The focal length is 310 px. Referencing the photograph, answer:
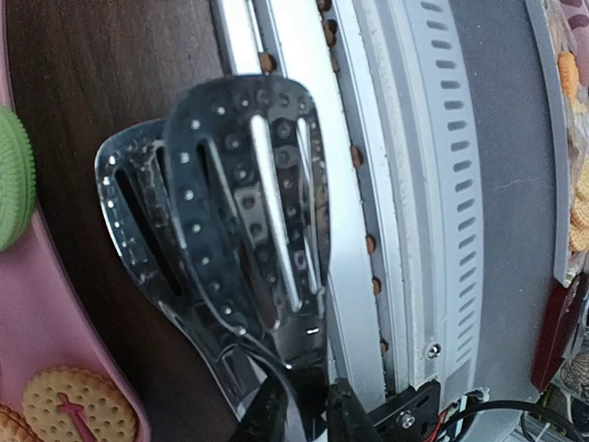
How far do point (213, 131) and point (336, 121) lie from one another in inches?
2.60

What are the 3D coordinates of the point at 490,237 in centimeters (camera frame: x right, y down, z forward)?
(11.9, 0.4, 17.3)

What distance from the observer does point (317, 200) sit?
0.245 ft

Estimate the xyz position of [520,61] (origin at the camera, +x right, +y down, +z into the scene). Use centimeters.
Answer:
(15.9, -12.3, 16.5)

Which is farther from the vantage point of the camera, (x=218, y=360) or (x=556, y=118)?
(x=556, y=118)

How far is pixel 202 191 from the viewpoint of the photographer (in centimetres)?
6.3

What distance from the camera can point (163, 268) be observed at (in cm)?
8.3

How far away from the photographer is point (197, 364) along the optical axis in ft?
0.358

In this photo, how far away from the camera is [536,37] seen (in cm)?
17.0

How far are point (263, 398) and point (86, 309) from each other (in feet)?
0.222

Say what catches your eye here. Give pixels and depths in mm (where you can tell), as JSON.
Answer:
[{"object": "metal frame rail", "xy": [406, 184], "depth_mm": 134}, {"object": "green cookie", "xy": [8, 175]}, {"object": "slotted metal spatula", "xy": [248, 184], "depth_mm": 66}]

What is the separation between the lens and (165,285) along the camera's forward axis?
84 mm

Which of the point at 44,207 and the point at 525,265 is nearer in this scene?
the point at 44,207

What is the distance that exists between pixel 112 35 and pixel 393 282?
154mm

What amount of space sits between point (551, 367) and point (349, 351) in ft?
1.092

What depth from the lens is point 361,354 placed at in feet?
0.476

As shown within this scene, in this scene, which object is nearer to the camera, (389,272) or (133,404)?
(133,404)

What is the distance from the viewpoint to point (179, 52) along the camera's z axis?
0.085 m
